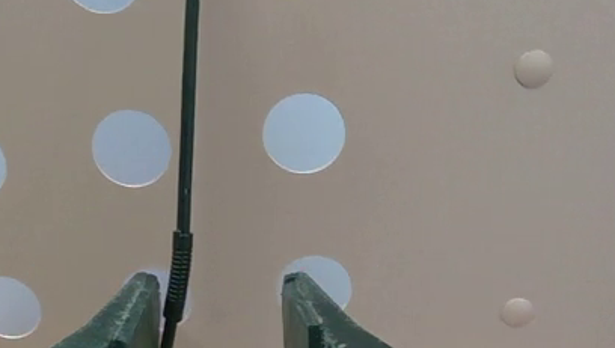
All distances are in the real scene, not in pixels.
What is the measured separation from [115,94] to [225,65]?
27mm

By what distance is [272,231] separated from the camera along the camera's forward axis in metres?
0.166

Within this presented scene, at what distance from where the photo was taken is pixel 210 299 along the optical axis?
0.171 meters

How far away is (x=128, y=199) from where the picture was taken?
16.2 cm

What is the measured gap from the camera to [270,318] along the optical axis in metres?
0.173

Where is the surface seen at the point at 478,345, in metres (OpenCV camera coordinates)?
(0.046, 0.047, 0.181)

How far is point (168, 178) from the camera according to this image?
16.0 centimetres

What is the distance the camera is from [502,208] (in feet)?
0.550

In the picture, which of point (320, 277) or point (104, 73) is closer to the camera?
point (104, 73)

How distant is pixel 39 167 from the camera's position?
0.158m

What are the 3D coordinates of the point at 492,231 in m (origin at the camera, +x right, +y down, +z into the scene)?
(0.045, 0.015, 0.169)

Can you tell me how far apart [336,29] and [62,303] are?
10.1cm

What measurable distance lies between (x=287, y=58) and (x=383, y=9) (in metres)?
0.023

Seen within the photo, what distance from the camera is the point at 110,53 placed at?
0.150m

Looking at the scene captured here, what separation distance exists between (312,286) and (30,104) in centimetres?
8.1

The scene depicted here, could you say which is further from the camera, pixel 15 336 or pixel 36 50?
pixel 15 336

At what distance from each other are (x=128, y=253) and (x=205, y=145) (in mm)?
37

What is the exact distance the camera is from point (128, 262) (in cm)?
16.7

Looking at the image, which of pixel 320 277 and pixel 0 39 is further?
pixel 320 277

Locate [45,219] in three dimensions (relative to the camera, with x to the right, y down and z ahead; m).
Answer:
(-0.068, 0.012, 0.162)

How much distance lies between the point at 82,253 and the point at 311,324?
8.2 centimetres
